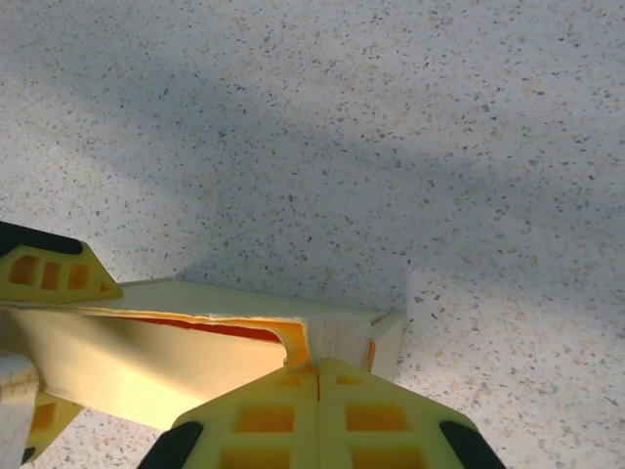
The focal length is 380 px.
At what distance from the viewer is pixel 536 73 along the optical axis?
0.208 metres

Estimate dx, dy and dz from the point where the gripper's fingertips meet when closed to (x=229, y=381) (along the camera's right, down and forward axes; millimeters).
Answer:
(-26, 7, 18)

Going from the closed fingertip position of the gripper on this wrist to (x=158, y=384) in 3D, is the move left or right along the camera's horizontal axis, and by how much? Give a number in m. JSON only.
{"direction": "left", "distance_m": 0.052}

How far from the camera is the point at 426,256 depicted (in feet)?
0.690

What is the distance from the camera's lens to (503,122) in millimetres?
209

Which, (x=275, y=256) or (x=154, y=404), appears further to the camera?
(x=275, y=256)

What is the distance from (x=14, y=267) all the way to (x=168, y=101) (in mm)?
185

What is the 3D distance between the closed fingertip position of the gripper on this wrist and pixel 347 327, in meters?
0.024

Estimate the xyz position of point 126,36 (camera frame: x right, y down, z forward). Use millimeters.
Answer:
(-152, -164, 307)

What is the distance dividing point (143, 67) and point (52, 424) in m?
0.255

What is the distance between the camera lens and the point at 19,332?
145 mm

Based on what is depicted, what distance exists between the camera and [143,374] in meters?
0.126

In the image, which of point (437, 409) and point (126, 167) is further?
point (126, 167)

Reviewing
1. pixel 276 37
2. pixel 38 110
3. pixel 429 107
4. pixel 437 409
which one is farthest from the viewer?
pixel 38 110

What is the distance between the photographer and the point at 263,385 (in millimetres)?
76

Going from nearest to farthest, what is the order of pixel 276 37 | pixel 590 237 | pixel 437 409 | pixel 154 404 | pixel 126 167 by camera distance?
pixel 437 409
pixel 154 404
pixel 590 237
pixel 276 37
pixel 126 167

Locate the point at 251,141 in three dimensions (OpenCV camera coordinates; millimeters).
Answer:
(-42, -65, 256)

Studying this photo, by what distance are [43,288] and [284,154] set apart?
0.151 meters

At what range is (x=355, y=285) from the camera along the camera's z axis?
0.219m

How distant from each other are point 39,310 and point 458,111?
0.223 meters

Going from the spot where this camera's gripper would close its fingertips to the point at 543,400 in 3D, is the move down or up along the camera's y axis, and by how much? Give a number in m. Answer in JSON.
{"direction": "down", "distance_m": 0.044}

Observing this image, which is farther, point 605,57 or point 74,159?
point 74,159

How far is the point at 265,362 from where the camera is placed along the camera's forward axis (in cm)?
10.5

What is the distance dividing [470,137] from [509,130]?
2.0cm

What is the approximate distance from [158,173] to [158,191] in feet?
0.044

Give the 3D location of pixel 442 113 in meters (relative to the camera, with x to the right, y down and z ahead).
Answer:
(0.074, -0.072, 0.220)

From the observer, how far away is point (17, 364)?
5.49 inches
